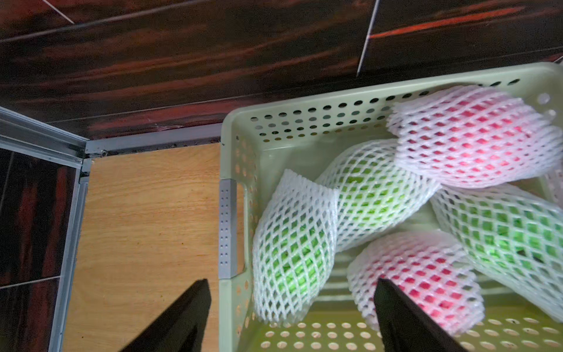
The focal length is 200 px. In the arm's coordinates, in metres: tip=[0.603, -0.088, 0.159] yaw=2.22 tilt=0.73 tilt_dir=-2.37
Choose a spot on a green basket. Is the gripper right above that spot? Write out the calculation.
Green basket: pixel (294, 133)
Spot straight below the gripper: (297, 266)
Gap right in the picture ≈ -0.004 m
Gap up in the picture ≈ 0.127 m
Picture right, in the arm's axes = (cos(yaw), sin(yaw)) = (cos(2.22), sin(2.22)) = (-0.605, 0.797)
Picture up, in the arm's axes = (-sin(yaw), cos(yaw)) = (-0.797, -0.605)
Move = gap right · picture right + gap up · picture up = -0.004 · (-0.605, 0.797) + 0.127 · (-0.797, -0.605) = (-0.099, -0.080) m
New position = tip + move = (0.603, -0.088) + (-0.099, -0.080) = (0.504, -0.168) m
Distance to move = √((-0.099)² + (-0.080)²) = 0.127 m
Lined up (within 0.02 m)? 0.127 ≥ 0.02, so no
